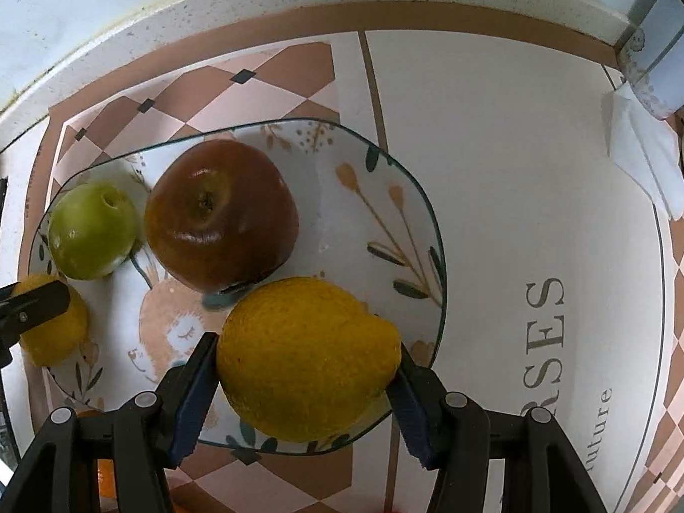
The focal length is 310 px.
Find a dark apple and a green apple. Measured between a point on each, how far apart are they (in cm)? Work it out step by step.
Dark apple: at (220, 227), depth ≈ 10.2 cm
Green apple: at (93, 229), depth ≈ 13.3 cm
Offset across the image ≈ 7.9 cm
Depth offset = 13.3 − 10.2 = 3.1 cm
Total distance = √(offset across the image² + depth offset²) = √(7.9² + 3.1²) = 8.5 cm
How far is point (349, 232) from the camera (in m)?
0.14
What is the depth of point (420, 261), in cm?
12.2
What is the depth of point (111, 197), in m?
0.14
